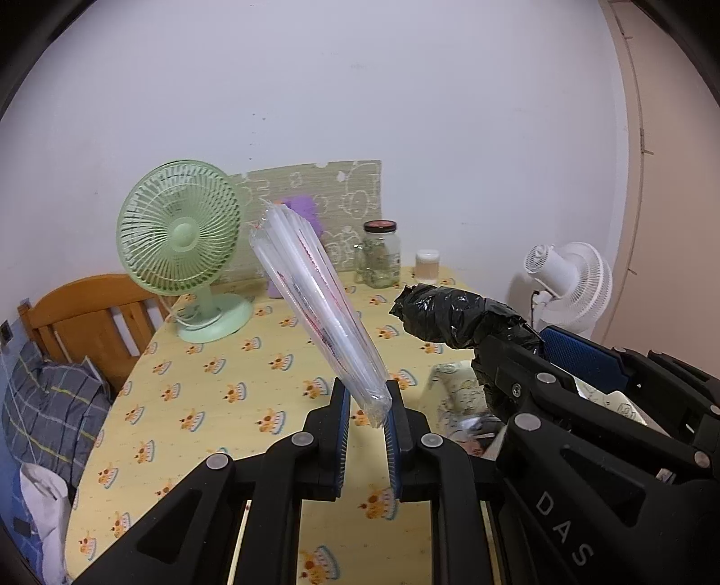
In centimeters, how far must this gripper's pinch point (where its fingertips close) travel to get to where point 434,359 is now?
29.1

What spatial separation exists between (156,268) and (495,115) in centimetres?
83.6

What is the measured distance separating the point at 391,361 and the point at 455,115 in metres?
0.611

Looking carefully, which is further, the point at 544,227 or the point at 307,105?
the point at 544,227

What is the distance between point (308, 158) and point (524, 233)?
2.145 ft

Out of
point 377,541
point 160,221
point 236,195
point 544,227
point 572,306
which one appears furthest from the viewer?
point 544,227

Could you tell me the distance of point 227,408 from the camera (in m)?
0.326

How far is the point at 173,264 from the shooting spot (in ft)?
1.109

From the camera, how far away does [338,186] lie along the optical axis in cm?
59.5

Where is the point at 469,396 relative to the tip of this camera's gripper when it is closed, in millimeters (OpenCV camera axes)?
(108, 49, 129)

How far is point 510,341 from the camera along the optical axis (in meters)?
0.109

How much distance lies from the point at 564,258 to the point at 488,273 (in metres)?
0.254

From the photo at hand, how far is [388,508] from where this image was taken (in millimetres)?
215

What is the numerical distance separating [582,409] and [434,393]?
7.16 inches

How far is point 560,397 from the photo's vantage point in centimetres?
6.4

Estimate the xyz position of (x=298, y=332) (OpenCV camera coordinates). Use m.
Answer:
(-0.112, 0.031, 0.475)

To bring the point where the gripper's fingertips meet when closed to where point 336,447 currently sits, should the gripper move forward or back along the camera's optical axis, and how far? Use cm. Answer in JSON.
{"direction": "back", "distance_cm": 5.6}

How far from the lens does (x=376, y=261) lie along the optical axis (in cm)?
58.6

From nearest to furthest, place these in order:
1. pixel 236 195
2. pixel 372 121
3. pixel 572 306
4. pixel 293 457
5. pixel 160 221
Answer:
pixel 293 457 → pixel 160 221 → pixel 236 195 → pixel 372 121 → pixel 572 306

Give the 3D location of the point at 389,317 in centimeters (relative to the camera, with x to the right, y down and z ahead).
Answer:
(4.9, 0.5, 50.6)

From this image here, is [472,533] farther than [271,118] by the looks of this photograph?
No

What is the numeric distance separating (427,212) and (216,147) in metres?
0.542

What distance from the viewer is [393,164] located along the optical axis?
58.7cm

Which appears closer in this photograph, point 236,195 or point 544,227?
point 236,195

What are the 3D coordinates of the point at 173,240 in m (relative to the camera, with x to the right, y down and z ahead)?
(-0.271, -0.107, 0.320)

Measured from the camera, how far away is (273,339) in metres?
0.461

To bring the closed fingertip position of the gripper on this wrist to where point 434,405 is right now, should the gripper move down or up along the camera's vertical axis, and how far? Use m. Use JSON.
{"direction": "down", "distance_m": 0.048}
